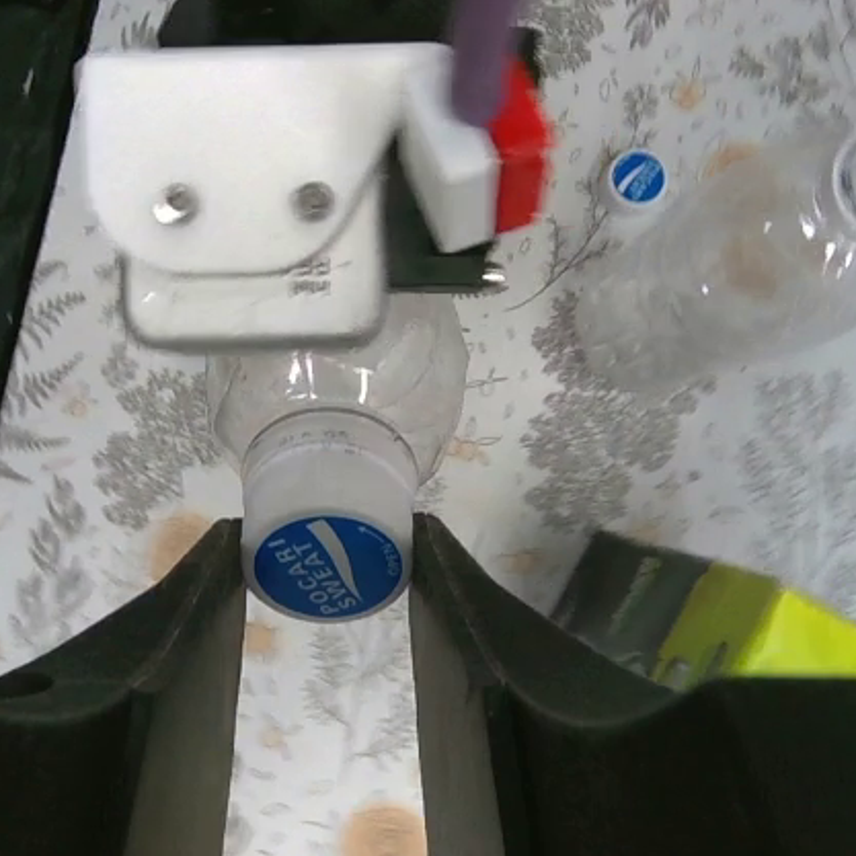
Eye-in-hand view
If I tell you to grab whichever is farther left in the image, which do you take, the bottle at 791,247 or the cap at 329,475? -> the cap
Of the two ends of the x-interval covering the bottle at 791,247 and the cap at 329,475, which, right or left, is set by the cap at 329,475? -> left
Were the two exactly the same model, which would appear tinier in this gripper's view, the bottle at 791,247 or the cap at 329,475? -> the bottle
Is the claim 'the cap at 329,475 is nearer the camera than the bottle at 791,247' false? -> no
